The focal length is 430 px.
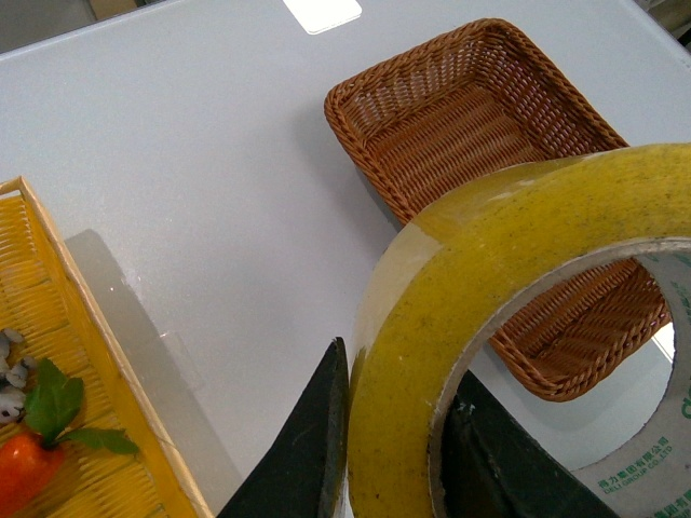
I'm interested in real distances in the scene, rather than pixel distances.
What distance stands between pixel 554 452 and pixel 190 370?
1.058 ft

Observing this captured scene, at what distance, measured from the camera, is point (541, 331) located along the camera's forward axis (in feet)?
1.30

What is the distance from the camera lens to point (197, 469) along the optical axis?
1.117 feet

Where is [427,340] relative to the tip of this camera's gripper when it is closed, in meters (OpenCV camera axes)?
(0.005, -0.009, -0.030)

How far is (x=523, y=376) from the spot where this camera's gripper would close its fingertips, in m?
0.26

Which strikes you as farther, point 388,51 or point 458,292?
point 388,51

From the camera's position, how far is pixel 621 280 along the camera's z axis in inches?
16.78

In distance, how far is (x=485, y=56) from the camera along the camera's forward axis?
481mm

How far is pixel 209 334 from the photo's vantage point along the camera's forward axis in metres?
0.38

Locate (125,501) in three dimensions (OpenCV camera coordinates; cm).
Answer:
(-16.4, 17.7, 32.0)

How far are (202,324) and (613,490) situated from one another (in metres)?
0.33

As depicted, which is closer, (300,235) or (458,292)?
(458,292)

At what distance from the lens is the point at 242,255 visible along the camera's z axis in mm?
413

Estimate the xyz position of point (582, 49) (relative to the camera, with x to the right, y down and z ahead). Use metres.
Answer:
(0.308, -0.280, 0.552)

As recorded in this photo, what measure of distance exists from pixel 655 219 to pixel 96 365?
378 millimetres

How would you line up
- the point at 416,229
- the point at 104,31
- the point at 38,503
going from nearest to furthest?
the point at 416,229 → the point at 38,503 → the point at 104,31

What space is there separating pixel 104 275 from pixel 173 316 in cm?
7.6

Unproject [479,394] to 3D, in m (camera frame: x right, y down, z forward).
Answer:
(0.024, 0.023, 0.078)

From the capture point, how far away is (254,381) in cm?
37.1

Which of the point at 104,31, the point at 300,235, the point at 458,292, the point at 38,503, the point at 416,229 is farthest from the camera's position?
the point at 104,31

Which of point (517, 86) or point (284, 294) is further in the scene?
point (517, 86)

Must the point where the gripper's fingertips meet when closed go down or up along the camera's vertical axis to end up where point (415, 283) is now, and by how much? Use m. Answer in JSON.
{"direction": "up", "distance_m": 0.018}

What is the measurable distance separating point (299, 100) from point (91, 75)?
0.23m

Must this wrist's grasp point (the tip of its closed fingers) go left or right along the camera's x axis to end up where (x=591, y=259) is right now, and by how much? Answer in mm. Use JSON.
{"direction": "right", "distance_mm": 31}

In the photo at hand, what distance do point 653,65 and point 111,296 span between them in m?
0.69

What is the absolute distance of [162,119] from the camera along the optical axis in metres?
0.46

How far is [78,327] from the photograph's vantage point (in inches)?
13.60
